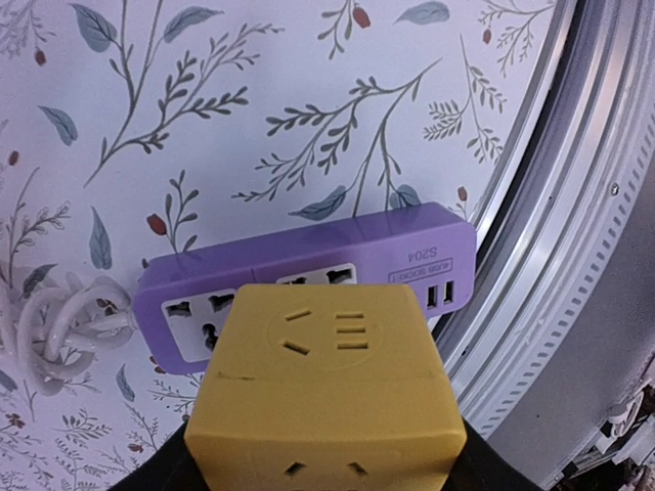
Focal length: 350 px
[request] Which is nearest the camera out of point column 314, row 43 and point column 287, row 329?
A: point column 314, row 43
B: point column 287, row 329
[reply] B: point column 287, row 329
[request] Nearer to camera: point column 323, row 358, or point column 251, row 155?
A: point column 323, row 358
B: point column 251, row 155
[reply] A: point column 323, row 358
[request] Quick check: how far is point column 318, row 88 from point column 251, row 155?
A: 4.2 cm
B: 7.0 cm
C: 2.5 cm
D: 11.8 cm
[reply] A: 4.2 cm
